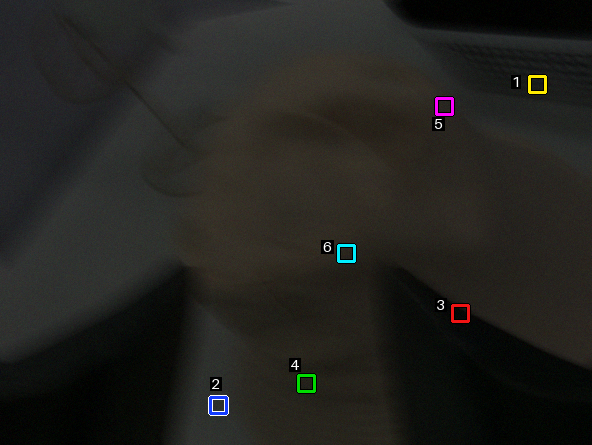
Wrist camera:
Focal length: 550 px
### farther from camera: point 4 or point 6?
point 4

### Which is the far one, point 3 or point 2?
point 2

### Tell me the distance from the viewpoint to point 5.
25.8 centimeters

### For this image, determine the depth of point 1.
50.0 centimeters

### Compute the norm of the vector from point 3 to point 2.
42.6 centimeters

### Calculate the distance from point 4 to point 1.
37.1 centimeters

